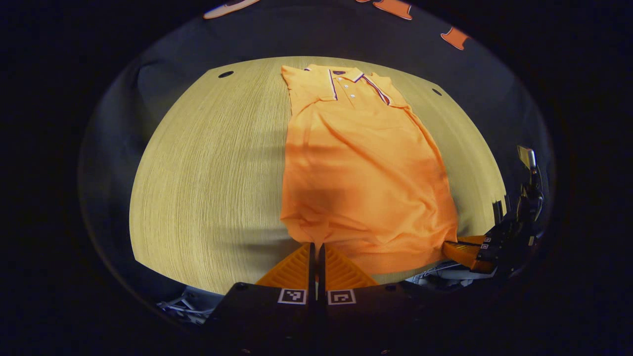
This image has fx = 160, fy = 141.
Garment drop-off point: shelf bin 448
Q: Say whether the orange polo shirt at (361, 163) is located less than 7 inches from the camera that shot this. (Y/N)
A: N
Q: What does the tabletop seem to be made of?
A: It seems to be made of wood, or a surface with a wood-grain finish.
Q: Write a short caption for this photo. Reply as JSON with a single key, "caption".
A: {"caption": "An orange polo shirt laid out on a table in front of a gripper"}
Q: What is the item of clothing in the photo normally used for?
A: Wearing on the upper body
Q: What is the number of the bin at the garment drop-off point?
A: Bin 448
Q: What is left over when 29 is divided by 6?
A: The remainder is 5, because 6 times 4 is 24.
